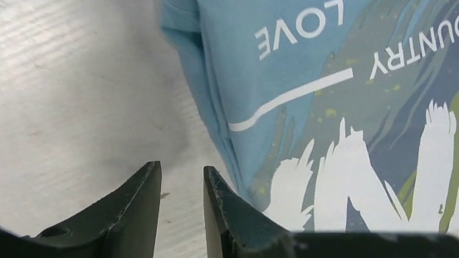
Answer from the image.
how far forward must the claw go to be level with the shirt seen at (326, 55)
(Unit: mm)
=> Roughly 61 millimetres
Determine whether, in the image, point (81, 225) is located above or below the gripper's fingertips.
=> Below
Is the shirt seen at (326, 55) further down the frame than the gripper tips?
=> No
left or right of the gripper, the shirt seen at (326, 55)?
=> Right
